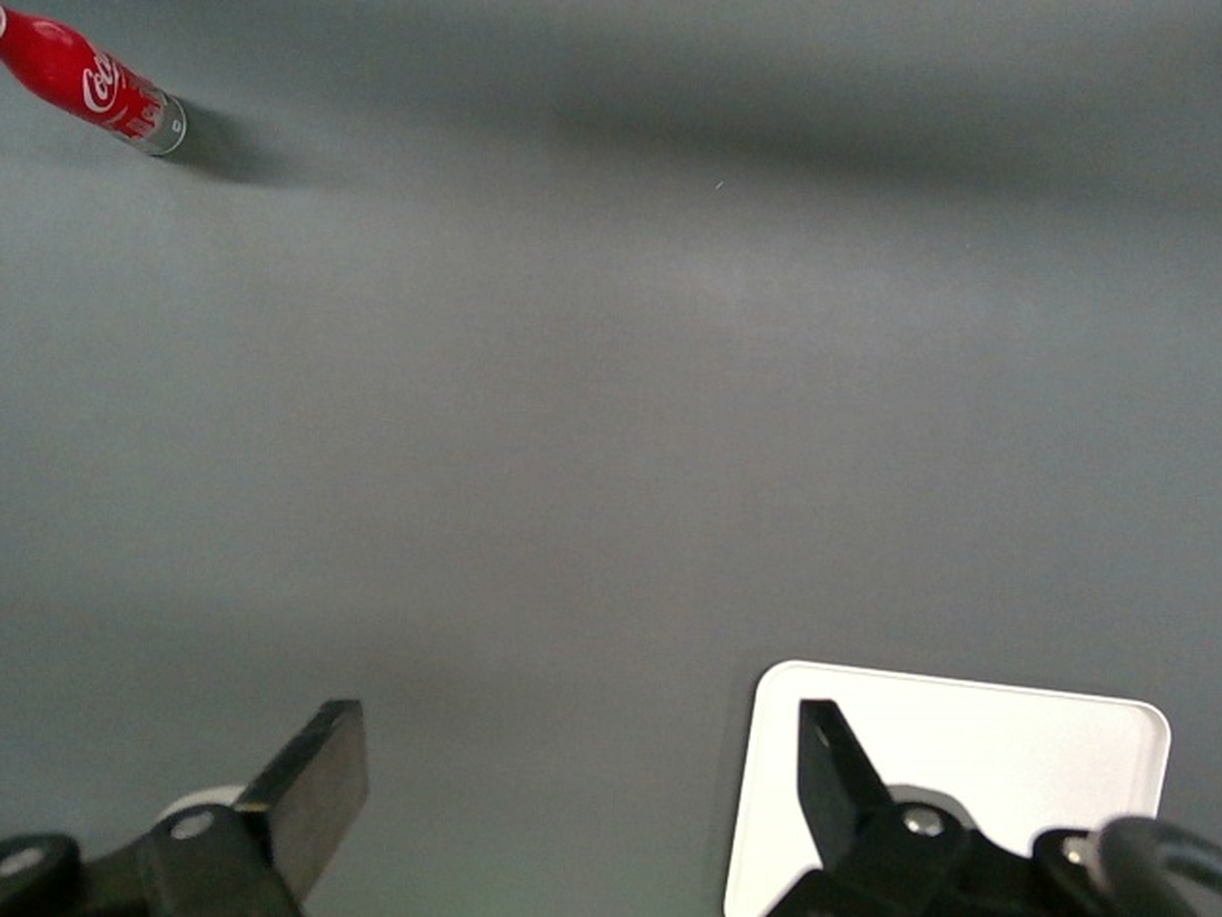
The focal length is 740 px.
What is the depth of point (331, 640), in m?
0.629
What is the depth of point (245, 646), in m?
0.628
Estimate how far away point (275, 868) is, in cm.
10.9
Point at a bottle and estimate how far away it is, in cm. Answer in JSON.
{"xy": [48, 56], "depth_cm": 47.9}
